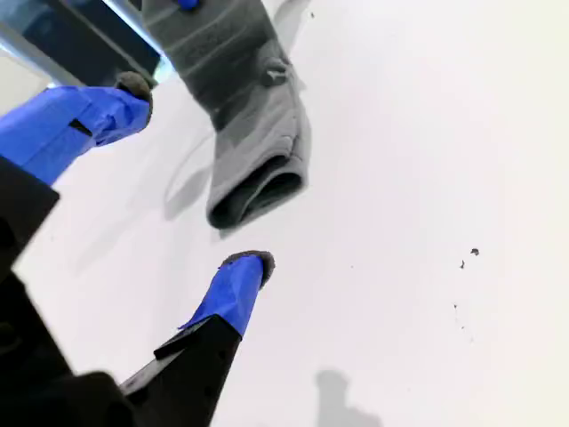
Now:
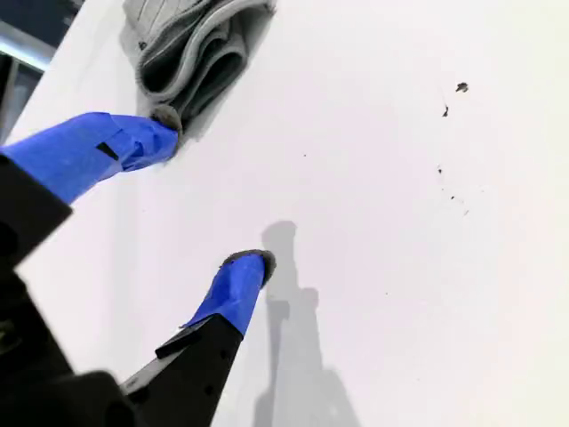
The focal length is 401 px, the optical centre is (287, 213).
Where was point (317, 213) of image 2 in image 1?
[339, 282]
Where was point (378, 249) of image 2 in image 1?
[383, 315]
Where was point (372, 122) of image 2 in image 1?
[386, 223]
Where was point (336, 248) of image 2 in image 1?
[352, 310]
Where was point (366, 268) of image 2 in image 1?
[374, 328]
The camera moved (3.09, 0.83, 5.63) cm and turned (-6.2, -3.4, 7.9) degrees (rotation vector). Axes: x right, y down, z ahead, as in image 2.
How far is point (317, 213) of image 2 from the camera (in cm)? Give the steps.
In image 1: (339, 282)
Lens distortion: small
Corrected for the turn = (339, 282) rotated by (6.2, 3.4, -7.9) degrees = (369, 229)
Shift in x = 369 - 317 = 52 px
Pixels from centre = 369 - 287 = 82 px
Depth = (focal length * move right - pixels from centre * move ahead) / shift = (401 * 3.09 - 82 * 5.63) / 52 = (1239.09 - 461.66) / 52 = 777.43 / 52 = 15.0 cm
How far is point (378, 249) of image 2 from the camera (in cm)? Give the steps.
In image 1: (383, 315)
Lens distortion: small
Corrected for the turn = (383, 315) rotated by (6.2, 3.4, -7.9) degrees = (417, 256)
Shift in x = 417 - 378 = 39 px
Pixels from centre = 417 - 287 = 130 px
Depth = (focal length * move right - pixels from centre * move ahead) / shift = (401 * 3.09 - 130 * 5.63) / 39 = (1239.09 - 731.9) / 39 = 507.19 / 39 = 13.0 cm
